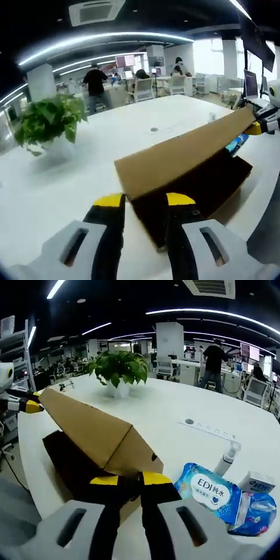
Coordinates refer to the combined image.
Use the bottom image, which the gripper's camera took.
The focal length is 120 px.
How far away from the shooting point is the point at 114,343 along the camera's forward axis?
18.191 ft

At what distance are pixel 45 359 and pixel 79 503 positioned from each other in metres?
7.224

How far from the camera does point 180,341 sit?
179.20 inches

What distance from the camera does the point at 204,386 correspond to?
250.0cm

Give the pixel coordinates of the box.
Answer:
[68, 455]

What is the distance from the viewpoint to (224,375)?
7.216 ft

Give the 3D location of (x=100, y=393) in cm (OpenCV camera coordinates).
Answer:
(-27.9, -18.3, 81.8)

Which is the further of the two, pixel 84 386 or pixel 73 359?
pixel 73 359

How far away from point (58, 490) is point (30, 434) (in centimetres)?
39.0

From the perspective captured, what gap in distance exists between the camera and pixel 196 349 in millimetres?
4697

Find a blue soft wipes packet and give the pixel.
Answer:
[208,493]

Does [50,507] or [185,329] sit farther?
[185,329]

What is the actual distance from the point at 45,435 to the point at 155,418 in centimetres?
49.3

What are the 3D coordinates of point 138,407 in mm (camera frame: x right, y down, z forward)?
(-10, -64, 620)

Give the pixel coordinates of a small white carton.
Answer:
[258,484]

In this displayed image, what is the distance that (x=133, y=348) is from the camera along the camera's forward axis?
5.590m

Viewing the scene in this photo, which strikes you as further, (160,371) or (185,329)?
(185,329)

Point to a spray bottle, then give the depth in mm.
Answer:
(228, 455), 211 mm

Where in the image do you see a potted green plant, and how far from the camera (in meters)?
(118, 367), 0.606 meters

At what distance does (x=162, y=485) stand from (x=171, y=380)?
3.584m

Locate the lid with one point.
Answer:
(89, 422)

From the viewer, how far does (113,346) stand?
5599 millimetres

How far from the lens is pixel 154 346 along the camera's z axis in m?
5.340
